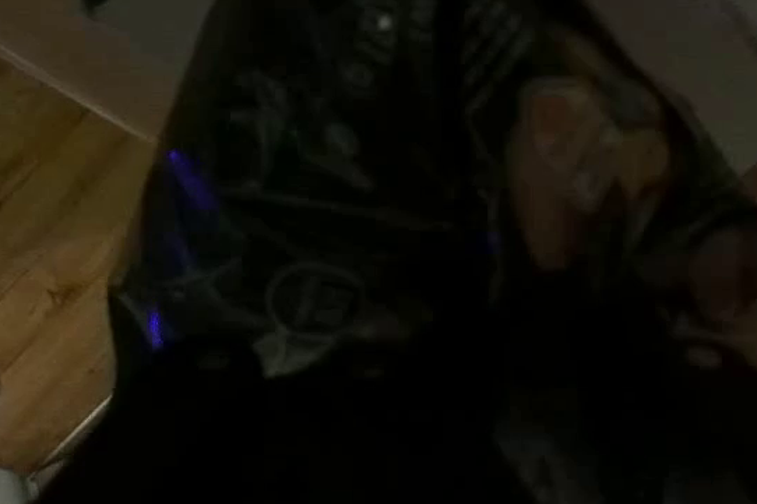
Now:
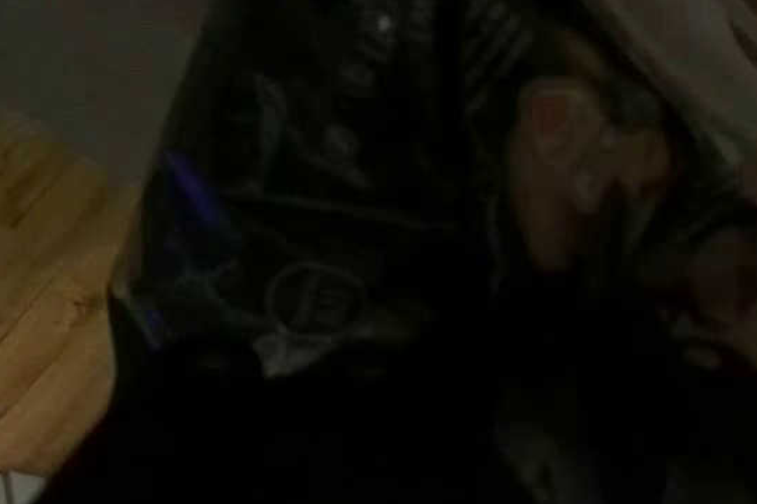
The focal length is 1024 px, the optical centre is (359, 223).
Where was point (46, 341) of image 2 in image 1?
[20, 329]
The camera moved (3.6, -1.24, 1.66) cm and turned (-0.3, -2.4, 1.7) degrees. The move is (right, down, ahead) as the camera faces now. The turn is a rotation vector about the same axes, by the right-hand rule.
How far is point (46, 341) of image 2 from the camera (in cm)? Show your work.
Same point in image 1: (20, 329)
Lens distortion: small
Without the rotation = (20, 329) rotated by (0.3, 2.4, -1.7) degrees = (70, 332)
Parallax in x = 70 - 46 = 24 px
Pixels from centre = 70 - 359 = -289 px
Depth = (focal length × move right - pixels from centre × move ahead) / parallax = (1024 × 3.6 - (-289) × 1.66) / 24 = (3686.4 - (-479.74)) / 24 = 4166.14 / 24 = 173.6 cm
